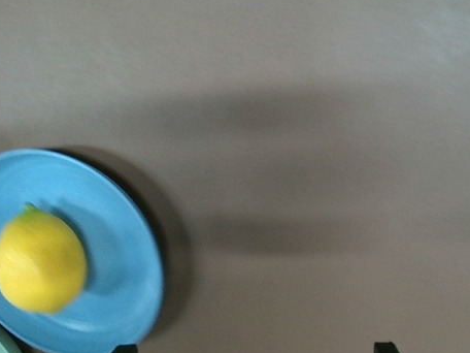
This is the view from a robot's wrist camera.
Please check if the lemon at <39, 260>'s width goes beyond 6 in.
No
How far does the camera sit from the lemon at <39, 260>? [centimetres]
31.0
